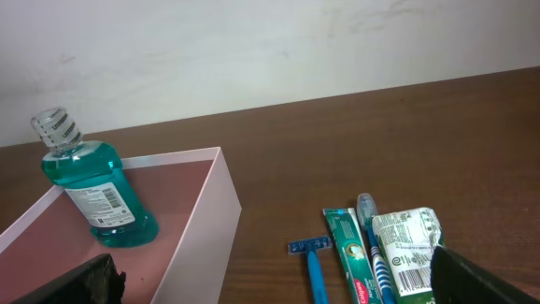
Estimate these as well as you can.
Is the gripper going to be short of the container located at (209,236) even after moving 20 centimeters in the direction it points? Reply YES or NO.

NO

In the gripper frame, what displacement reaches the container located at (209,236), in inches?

left 1.9, down 4.2 and forward 5.8

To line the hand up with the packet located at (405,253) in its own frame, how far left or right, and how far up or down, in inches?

right 4.5 and down 3.9

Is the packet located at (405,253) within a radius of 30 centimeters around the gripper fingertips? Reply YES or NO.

YES

